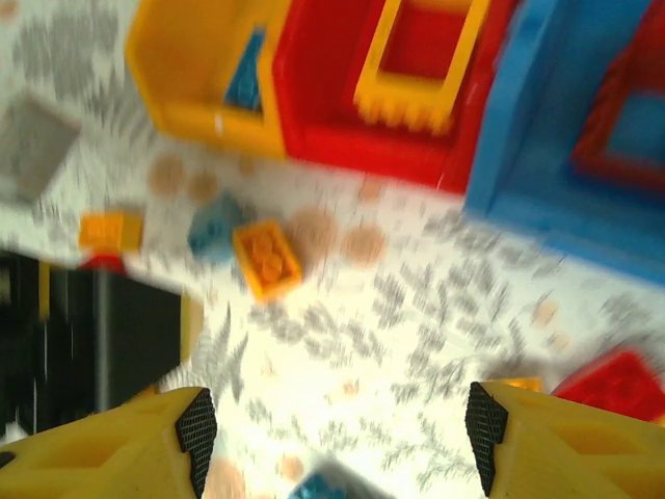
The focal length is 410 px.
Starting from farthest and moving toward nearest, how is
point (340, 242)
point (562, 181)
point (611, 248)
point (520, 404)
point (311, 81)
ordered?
point (340, 242)
point (311, 81)
point (562, 181)
point (611, 248)
point (520, 404)

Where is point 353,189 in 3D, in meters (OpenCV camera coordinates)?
(0.013, -0.042, 0.289)

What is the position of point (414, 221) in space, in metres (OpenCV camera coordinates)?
(0.053, -0.018, 0.272)

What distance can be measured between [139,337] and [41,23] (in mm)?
459

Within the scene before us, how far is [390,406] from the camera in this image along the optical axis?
0.856 feet

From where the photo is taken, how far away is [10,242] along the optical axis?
15.90 inches

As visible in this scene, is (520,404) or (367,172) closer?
(520,404)

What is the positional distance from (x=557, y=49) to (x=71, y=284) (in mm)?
278

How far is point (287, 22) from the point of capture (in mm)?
234

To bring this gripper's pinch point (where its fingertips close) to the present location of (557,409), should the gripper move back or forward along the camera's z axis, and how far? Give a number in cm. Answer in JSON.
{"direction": "back", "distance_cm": 1.9}

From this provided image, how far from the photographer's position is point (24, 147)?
0.159m

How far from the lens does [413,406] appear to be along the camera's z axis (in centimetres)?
25.6

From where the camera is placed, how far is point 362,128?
0.286 metres

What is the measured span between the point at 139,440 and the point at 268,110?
223mm

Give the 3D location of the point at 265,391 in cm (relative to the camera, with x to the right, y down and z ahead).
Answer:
(-5.0, 10.2, 29.1)

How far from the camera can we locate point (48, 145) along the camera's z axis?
0.166 m

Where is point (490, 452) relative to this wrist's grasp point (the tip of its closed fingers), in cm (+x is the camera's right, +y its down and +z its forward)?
(3.1, 0.6, -1.1)

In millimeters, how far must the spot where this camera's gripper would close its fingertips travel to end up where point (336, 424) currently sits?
196

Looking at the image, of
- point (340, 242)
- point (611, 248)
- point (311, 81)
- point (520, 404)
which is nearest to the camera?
point (520, 404)

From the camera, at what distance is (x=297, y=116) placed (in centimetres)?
26.2

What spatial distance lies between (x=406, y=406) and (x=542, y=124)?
7.74 inches

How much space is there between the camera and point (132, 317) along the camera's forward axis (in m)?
0.162

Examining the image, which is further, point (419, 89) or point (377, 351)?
point (377, 351)

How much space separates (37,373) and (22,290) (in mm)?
31

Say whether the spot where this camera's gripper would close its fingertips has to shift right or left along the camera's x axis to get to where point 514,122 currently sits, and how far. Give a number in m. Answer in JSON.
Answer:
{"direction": "right", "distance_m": 0.073}
